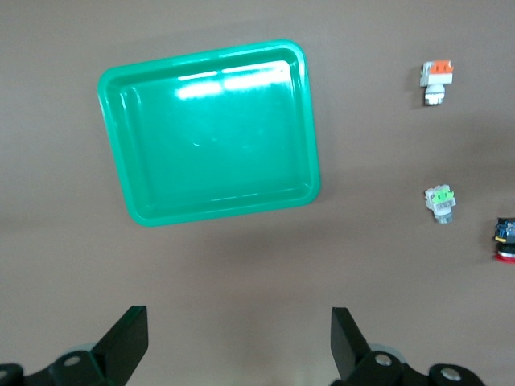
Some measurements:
in-hand camera vertical offset from the tool axis to the green tray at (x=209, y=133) (millimetres; use signs: + is down): -137
fingertips to the green tray along approach axis (millimetres): 380
the green tray L/R of the jaws: left
